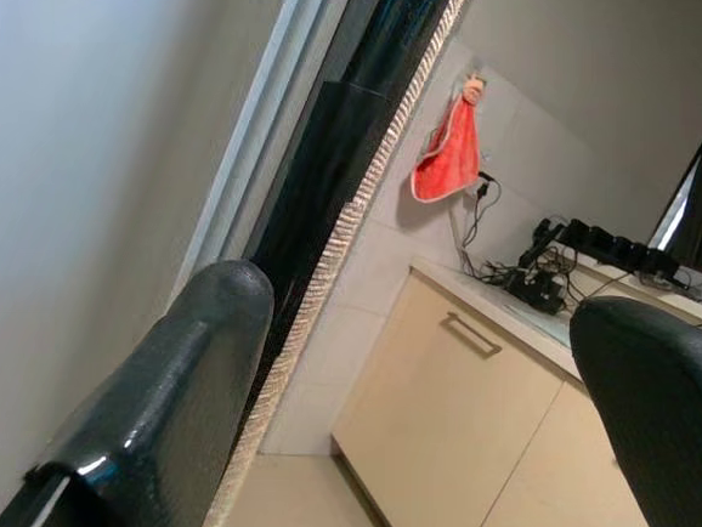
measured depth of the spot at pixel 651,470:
7 cm
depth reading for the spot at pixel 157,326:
8 cm
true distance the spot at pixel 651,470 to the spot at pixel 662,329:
2 cm
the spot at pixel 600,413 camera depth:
9 cm
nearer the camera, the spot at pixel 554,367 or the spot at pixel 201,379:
the spot at pixel 201,379
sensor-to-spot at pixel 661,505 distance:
7 cm
